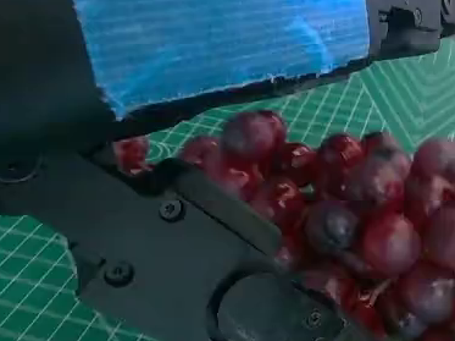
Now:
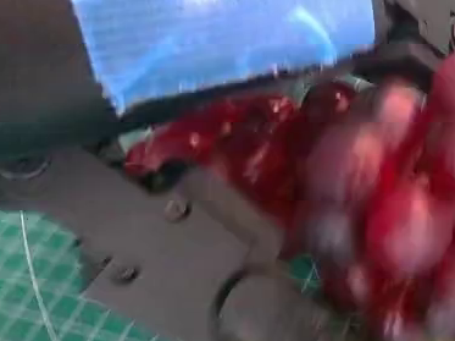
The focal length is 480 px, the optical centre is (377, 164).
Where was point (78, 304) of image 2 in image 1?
hidden
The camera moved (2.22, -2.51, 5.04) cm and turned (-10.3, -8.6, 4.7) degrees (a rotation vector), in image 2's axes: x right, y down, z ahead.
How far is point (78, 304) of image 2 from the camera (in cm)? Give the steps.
Same point in image 1: hidden, so can't triangulate
Estimated depth ≈ 14.5 cm
